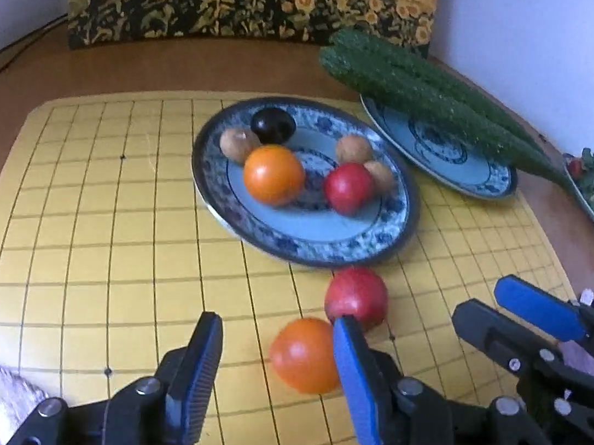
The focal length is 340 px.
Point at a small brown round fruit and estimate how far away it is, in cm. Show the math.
Position in the image: (351, 150)
Endpoints: (335, 149), (372, 149)
Span in the image = 372 - 335 = 37 px
Physical span: about 2.5 cm
Distance from the camera = focal length * physical span / span in the image = 340 * 2.5 / 37 = 23.0 cm
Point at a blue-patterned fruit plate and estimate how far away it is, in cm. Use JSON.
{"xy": [303, 231], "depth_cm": 18.9}
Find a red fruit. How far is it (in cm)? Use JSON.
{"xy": [357, 291], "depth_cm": 14.4}
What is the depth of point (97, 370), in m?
0.126
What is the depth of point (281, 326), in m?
0.159
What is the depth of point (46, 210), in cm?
16.5
